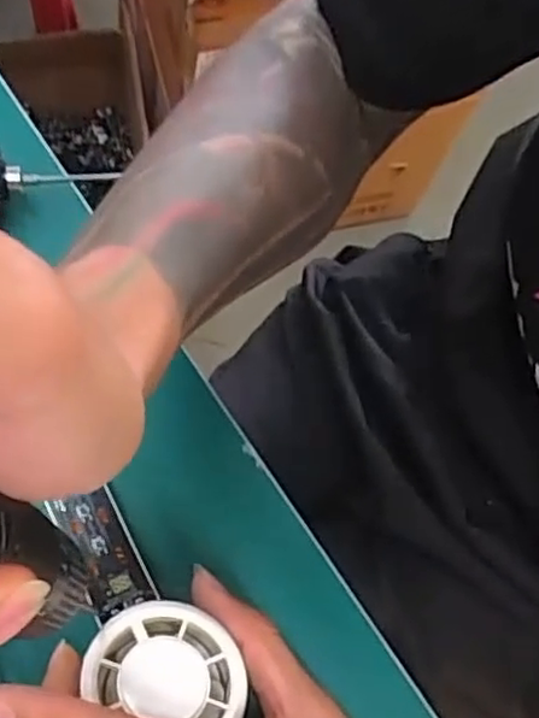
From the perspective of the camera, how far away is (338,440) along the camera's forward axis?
18.49 inches

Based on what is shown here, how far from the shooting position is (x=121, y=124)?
1.174 meters

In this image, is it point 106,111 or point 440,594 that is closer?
point 440,594

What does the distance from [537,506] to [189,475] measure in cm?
20.8

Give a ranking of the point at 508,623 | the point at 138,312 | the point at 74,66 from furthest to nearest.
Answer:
the point at 74,66
the point at 508,623
the point at 138,312

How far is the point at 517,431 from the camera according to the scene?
0.449 meters

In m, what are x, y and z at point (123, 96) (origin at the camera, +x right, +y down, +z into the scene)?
(-0.212, -0.360, 1.138)

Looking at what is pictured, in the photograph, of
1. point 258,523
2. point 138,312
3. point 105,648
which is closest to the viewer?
point 138,312

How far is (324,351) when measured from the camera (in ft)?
1.683

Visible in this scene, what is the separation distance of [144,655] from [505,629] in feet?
0.871

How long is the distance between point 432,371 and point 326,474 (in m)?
0.087

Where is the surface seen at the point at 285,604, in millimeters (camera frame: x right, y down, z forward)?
(7, 108, 327)

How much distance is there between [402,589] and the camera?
446 millimetres

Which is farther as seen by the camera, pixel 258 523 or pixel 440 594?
pixel 440 594

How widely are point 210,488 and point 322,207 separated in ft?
0.412

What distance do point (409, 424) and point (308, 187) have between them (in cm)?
22.1

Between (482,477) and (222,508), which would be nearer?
(222,508)

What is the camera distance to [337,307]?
1.741 feet

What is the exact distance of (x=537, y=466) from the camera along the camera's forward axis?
1.447 ft

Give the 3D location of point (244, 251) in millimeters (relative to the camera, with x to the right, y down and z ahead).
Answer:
(-10, -33, 258)

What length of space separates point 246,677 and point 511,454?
0.247 m

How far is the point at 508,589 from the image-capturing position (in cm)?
44.0

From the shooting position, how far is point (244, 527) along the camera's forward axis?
33.6cm
